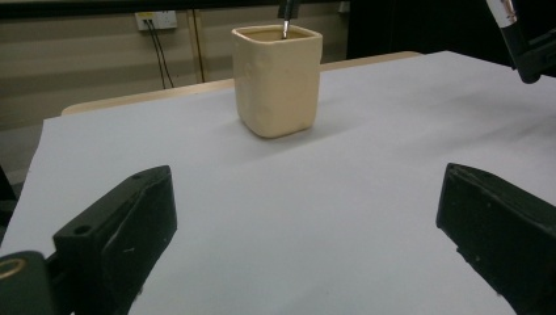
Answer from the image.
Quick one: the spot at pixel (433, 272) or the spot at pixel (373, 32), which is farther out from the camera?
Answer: the spot at pixel (373, 32)
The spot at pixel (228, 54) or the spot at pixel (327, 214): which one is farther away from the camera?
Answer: the spot at pixel (228, 54)
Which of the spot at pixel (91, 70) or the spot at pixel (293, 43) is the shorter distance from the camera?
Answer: the spot at pixel (293, 43)
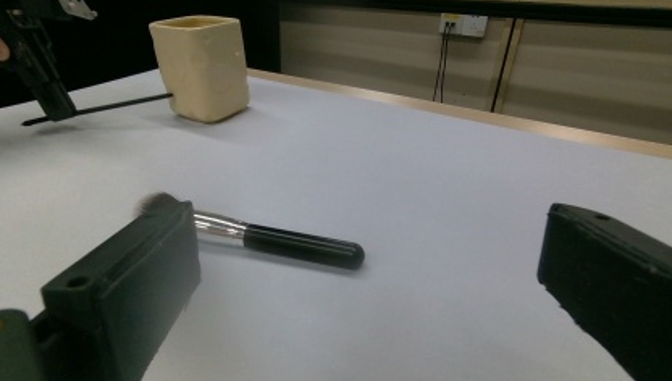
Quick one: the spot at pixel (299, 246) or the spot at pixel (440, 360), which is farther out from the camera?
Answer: the spot at pixel (299, 246)
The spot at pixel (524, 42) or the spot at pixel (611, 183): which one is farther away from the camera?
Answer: the spot at pixel (524, 42)
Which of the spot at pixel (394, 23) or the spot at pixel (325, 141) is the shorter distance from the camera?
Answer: the spot at pixel (325, 141)
